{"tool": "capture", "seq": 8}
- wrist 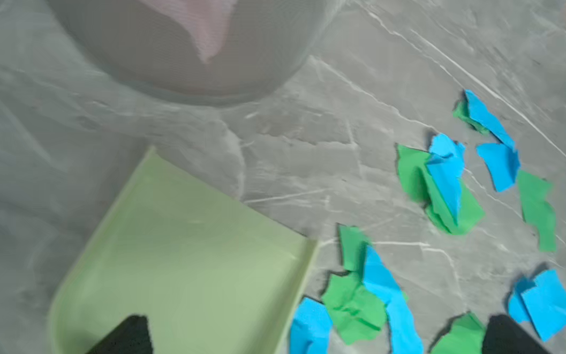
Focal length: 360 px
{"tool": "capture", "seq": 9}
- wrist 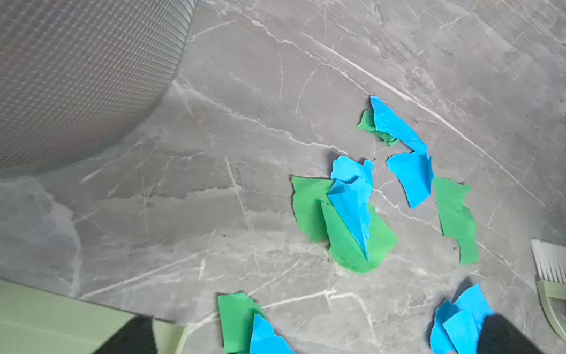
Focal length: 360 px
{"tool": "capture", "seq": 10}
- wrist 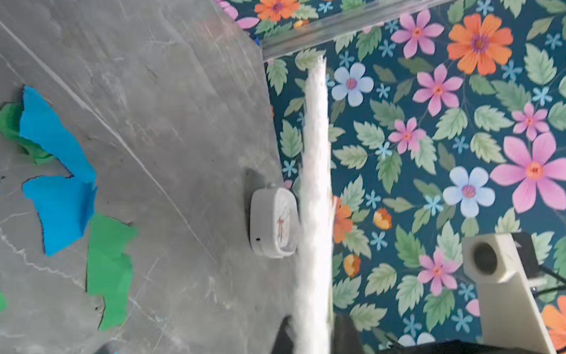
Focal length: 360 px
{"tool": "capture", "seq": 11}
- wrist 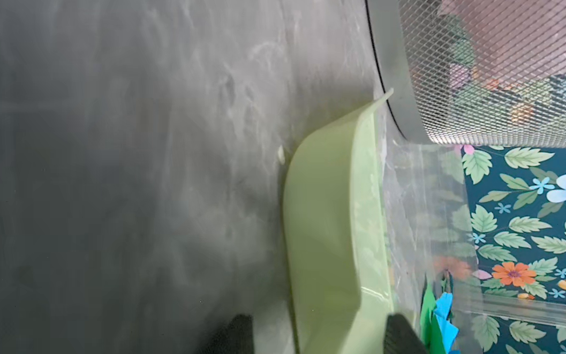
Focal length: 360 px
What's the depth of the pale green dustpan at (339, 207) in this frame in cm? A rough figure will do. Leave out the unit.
11
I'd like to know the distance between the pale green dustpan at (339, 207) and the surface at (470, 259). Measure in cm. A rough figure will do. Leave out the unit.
62
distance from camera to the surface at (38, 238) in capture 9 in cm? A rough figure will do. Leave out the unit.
22
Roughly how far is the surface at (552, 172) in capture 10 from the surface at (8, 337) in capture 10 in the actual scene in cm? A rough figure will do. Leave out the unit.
73
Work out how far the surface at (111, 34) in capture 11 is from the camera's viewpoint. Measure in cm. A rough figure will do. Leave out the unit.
7
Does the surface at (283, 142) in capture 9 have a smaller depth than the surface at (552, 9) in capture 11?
No.
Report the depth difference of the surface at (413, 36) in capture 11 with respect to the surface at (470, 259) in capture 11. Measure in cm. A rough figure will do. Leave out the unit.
-43
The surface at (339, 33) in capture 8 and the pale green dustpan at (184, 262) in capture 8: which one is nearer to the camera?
pale green dustpan at (184, 262) in capture 8
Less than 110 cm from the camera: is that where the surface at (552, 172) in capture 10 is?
Yes.
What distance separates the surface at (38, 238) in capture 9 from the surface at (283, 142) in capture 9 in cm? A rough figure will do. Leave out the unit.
16
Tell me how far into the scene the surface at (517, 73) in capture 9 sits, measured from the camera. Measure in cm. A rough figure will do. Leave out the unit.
42
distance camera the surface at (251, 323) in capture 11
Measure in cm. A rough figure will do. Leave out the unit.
10
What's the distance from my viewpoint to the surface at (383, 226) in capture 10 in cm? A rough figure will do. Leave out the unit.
70
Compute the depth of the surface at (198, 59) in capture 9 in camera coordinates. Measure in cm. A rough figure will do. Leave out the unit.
28
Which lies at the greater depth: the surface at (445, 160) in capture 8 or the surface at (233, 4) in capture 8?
surface at (445, 160) in capture 8
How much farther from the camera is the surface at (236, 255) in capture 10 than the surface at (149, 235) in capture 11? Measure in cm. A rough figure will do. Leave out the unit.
39
